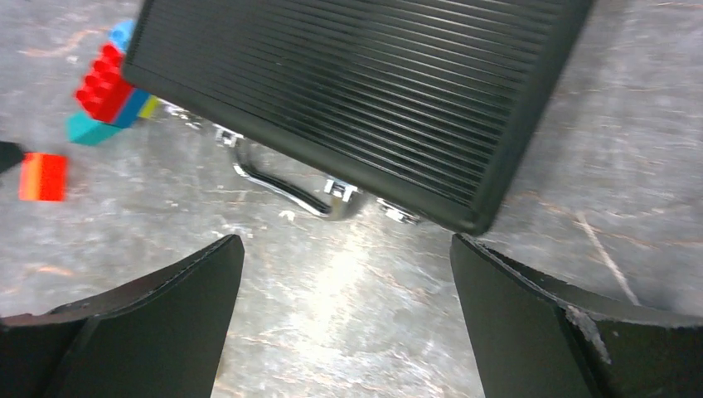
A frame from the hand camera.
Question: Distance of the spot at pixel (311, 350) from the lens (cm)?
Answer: around 27.8cm

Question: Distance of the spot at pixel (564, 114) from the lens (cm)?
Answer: around 22.3cm

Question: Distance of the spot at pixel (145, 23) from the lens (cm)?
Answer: around 27.0cm

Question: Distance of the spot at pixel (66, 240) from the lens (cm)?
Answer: around 39.1cm

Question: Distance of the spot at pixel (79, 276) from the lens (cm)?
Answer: around 38.0cm

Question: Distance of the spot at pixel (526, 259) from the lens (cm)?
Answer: around 22.7cm

